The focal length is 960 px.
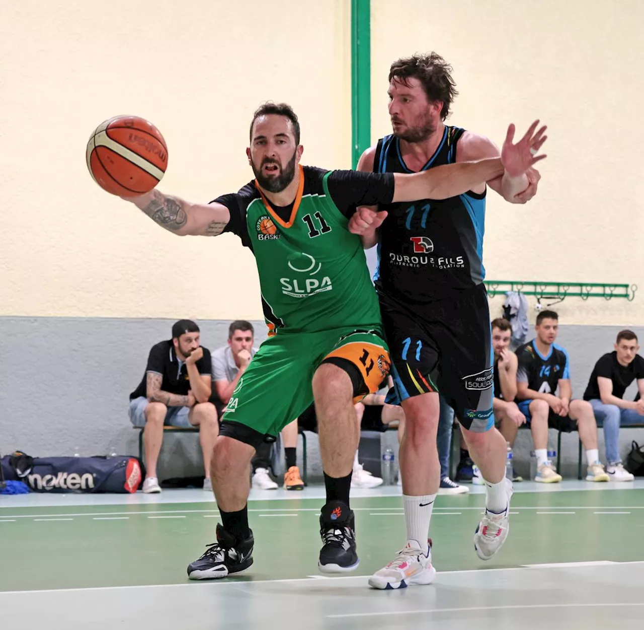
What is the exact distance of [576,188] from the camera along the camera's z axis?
1145cm

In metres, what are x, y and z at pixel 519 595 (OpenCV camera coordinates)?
(0.75, 1.06, 3.62)

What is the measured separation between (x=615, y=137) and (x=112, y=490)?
7277mm

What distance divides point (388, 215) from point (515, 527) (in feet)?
8.13

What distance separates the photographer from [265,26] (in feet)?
34.2

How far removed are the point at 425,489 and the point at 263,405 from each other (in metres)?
0.79

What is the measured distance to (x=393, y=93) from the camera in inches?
174

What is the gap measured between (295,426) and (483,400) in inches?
189

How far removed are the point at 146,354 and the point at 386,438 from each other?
2.67 meters

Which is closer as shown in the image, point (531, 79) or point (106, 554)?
point (106, 554)

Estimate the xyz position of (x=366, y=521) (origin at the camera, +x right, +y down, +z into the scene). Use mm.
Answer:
(287, 1331, 6191)

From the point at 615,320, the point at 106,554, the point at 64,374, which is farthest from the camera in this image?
the point at 615,320

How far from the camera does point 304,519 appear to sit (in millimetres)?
6293

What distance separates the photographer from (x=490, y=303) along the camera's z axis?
35.8 feet

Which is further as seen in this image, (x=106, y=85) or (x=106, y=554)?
(x=106, y=85)

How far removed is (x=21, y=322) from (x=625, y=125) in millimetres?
7411

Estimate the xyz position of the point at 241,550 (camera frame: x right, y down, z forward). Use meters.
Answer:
(-0.35, 1.02, 4.15)

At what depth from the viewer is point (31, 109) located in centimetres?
973

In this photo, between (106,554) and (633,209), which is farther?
(633,209)

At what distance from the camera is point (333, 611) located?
3.32 metres

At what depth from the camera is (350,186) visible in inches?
162

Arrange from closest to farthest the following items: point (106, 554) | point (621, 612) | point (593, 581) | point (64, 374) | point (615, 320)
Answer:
point (621, 612) → point (593, 581) → point (106, 554) → point (64, 374) → point (615, 320)

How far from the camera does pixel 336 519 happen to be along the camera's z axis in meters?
3.85
